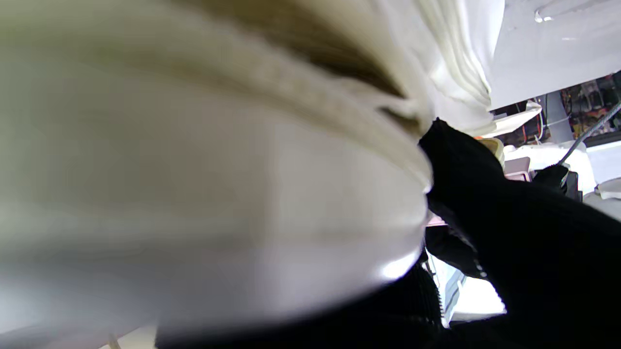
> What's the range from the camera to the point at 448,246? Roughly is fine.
27cm
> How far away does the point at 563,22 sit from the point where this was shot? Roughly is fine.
29cm
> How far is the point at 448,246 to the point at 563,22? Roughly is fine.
28cm
